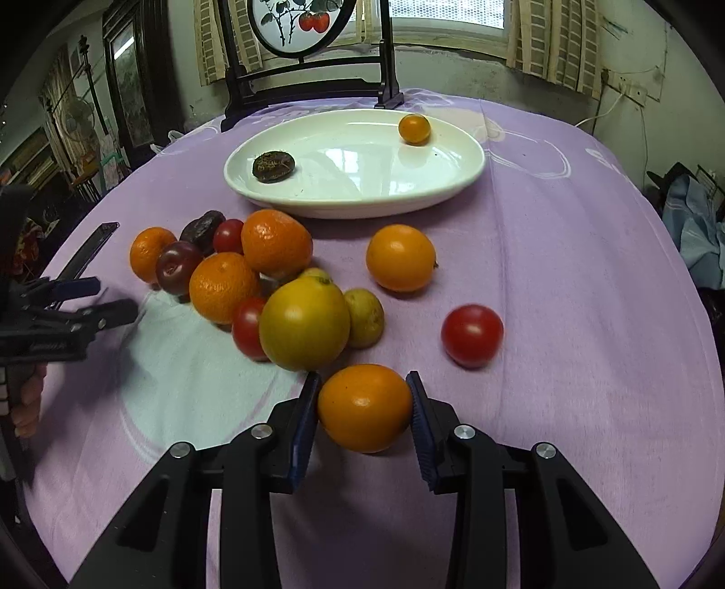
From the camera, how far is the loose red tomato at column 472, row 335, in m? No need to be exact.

About 0.12 m.

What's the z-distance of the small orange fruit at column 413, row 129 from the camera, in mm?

About 266 mm.

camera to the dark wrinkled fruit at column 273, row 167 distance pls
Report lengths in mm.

About 228 mm.

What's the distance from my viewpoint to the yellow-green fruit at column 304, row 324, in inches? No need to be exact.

About 4 in.

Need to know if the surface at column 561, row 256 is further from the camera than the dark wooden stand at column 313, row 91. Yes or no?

No.

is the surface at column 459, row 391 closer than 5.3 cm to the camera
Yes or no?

No.

